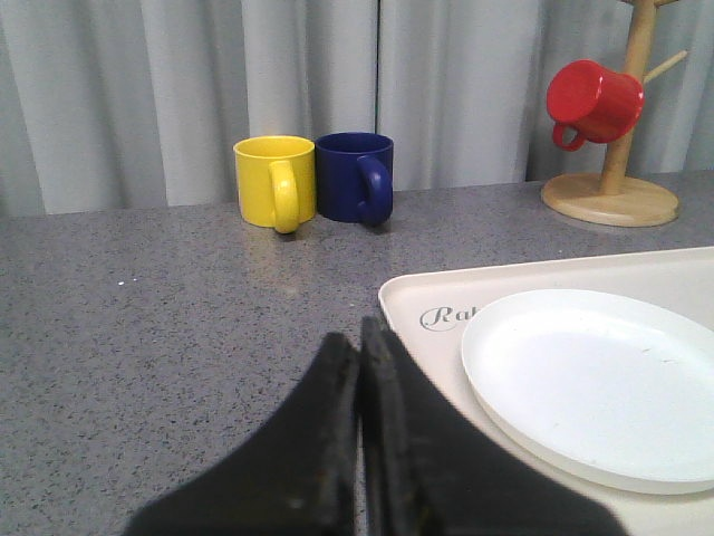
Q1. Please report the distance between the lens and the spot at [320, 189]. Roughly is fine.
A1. 24 inches.

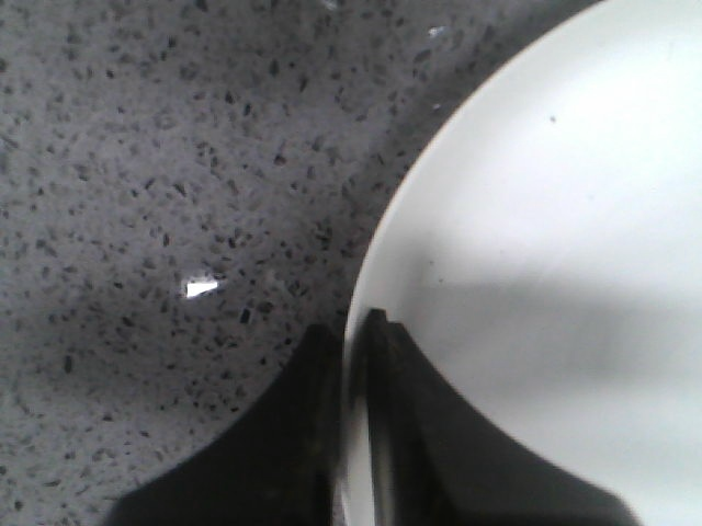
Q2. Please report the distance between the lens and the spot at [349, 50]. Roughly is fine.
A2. 5 inches.

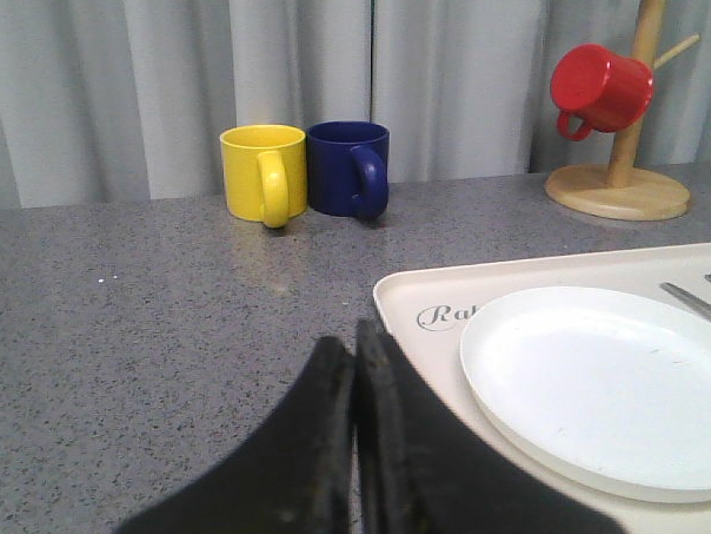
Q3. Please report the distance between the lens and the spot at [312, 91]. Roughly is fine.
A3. 26 inches.

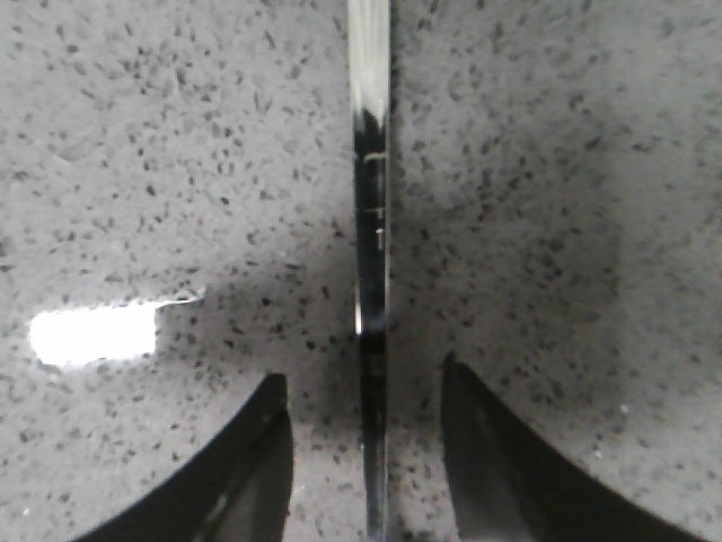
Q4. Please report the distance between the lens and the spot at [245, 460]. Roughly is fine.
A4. 3 inches.

